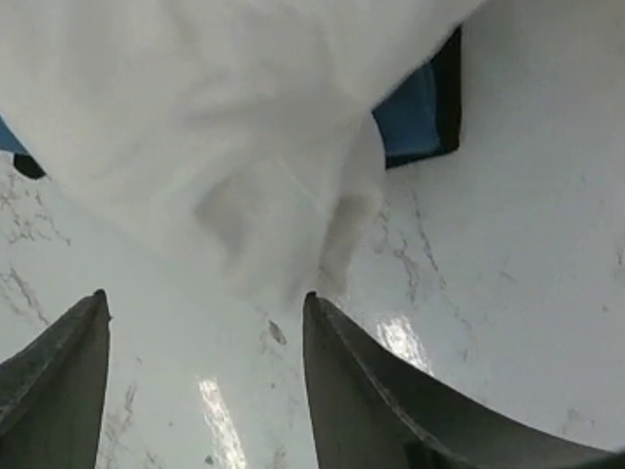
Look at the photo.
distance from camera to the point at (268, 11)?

19.0 centimeters

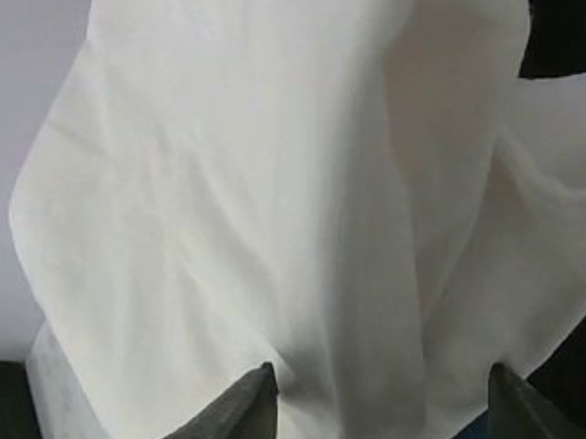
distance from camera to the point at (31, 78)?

44.5 centimeters

